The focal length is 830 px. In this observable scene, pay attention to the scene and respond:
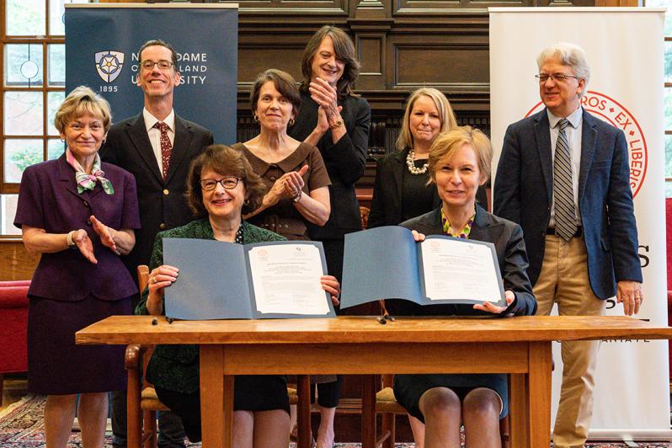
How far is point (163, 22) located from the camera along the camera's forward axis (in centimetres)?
428

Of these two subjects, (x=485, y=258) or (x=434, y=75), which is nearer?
(x=485, y=258)

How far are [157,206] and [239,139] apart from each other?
245cm

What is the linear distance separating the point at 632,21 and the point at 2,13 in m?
4.56

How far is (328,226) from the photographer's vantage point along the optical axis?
347cm

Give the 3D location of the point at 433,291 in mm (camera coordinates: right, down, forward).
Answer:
(261, 182, 2242)

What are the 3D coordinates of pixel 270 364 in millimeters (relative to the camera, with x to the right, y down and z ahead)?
(-169, 363, 2158)

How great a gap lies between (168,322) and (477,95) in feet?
13.0

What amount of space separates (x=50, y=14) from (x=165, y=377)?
466 centimetres

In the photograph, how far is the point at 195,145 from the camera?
3.54m

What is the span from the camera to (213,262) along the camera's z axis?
228 cm

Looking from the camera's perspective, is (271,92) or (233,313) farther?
(271,92)

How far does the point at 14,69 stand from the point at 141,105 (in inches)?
102

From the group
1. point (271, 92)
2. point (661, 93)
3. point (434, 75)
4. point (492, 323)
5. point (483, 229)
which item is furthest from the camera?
point (434, 75)

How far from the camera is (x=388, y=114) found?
18.9 ft

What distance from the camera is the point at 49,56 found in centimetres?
638

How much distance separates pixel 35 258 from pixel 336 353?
4481 millimetres

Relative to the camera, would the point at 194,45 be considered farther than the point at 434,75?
No

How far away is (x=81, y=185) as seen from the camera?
9.87 feet

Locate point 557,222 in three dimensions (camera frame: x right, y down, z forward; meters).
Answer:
(0.90, -0.01, 3.41)

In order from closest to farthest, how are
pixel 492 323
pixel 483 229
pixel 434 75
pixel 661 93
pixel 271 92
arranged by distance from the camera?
pixel 492 323 → pixel 483 229 → pixel 271 92 → pixel 661 93 → pixel 434 75

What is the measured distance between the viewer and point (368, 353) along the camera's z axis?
2.16 meters

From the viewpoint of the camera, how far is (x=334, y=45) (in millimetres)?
3536
